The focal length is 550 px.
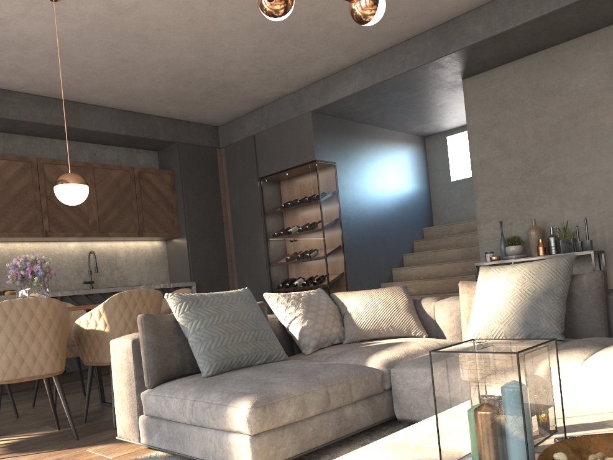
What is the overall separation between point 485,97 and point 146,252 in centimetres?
444

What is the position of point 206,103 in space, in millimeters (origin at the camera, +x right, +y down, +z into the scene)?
(-1204, -1506, 6746)

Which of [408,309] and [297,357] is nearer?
[297,357]

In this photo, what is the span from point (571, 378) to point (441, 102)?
5112 millimetres

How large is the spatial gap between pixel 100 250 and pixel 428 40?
172 inches

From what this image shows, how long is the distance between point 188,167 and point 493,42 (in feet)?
12.9

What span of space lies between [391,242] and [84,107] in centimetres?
404

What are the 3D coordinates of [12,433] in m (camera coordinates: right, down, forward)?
(-1.88, 1.29, 3.38)

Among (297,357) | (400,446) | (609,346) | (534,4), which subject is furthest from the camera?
(534,4)

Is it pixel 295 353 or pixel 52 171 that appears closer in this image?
pixel 295 353

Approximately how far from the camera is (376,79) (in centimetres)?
582

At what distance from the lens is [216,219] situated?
7.37 meters

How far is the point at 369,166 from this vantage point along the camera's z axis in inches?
281

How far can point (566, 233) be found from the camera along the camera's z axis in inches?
198

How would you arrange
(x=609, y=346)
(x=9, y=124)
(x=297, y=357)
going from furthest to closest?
(x=9, y=124) > (x=297, y=357) > (x=609, y=346)

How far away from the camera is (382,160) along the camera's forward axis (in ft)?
24.1

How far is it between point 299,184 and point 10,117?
10.3 ft

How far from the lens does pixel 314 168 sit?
6.43 metres

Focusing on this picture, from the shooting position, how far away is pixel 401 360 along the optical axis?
2717 millimetres

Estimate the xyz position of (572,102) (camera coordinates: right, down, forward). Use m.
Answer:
(2.44, -1.16, 5.17)

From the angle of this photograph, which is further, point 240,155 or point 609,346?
point 240,155

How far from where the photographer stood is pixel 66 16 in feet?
14.8

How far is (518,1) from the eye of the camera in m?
4.80
